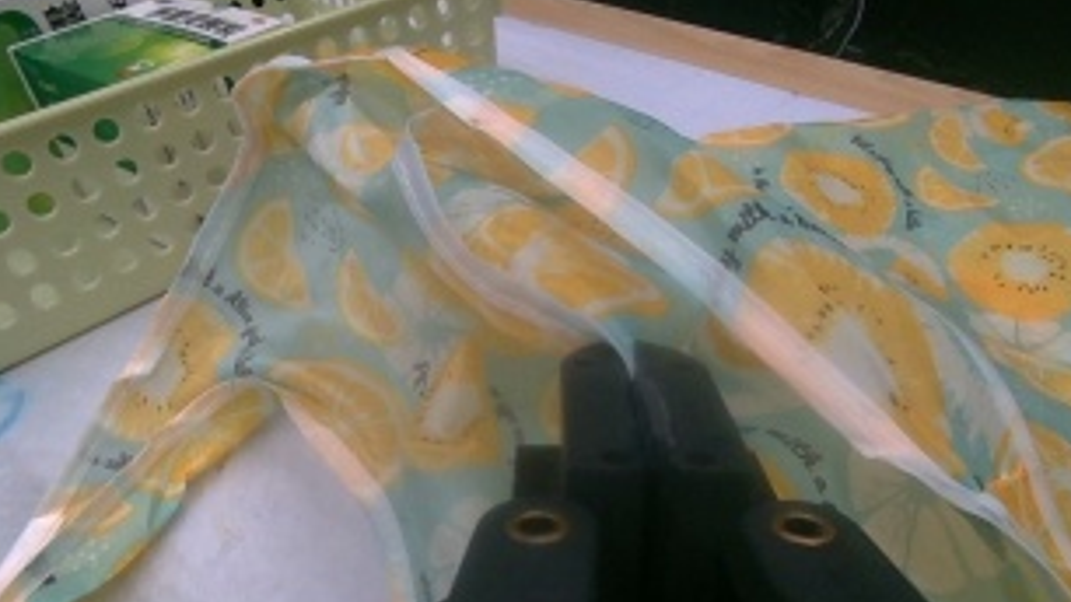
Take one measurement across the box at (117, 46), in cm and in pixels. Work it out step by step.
Physical size ~ 8.5 cm
Opposite edges: (25, 76), (239, 9)
Size in the image = sqrt((239 - 25)**2 + (76 - 9)**2) = 224 px
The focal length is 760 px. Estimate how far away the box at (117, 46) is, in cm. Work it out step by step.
Depth = focal length * physical size / size in the image = 760 * 8.5 / 224 = 28.8 cm
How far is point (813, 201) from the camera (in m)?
0.289
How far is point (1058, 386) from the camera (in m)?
0.223
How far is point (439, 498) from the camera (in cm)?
19.1
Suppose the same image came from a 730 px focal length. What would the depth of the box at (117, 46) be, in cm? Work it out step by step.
Depth = focal length * physical size / size in the image = 730 * 8.5 / 224 = 27.7 cm
